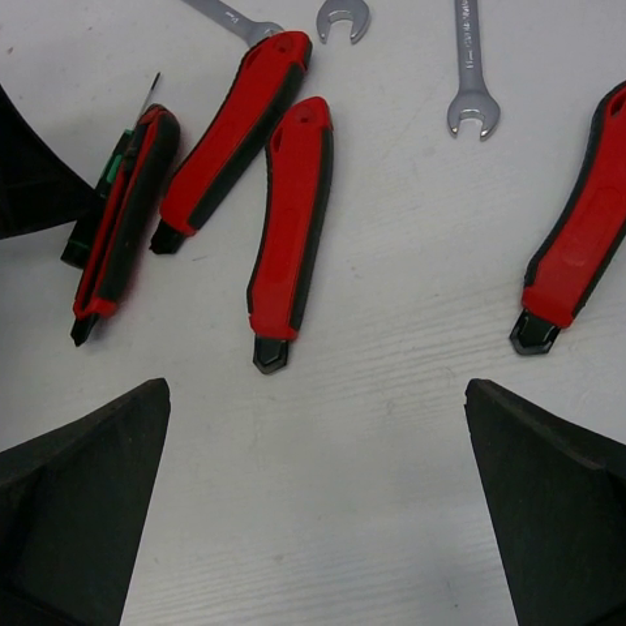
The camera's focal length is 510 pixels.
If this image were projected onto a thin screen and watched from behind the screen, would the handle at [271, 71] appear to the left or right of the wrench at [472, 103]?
Right.
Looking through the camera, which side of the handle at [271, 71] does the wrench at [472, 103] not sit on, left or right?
Left.
